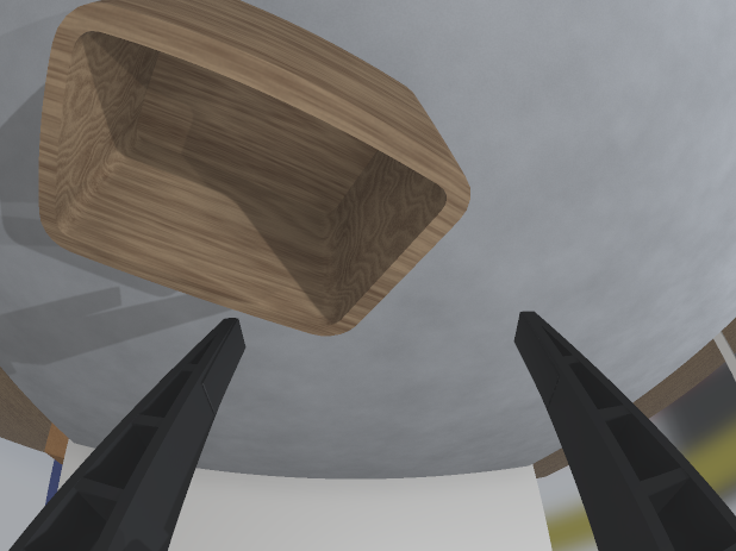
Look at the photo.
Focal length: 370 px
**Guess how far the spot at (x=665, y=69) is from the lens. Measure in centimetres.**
The spot at (x=665, y=69) sits about 11.8 centimetres away.

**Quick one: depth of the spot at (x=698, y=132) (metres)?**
Its depth is about 0.141 metres.

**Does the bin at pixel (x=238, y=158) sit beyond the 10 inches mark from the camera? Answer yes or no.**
No.

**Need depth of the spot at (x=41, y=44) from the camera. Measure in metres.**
0.088 metres.

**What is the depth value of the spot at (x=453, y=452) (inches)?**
It's 18.9 inches away.

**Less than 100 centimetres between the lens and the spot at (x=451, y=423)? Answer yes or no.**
Yes.

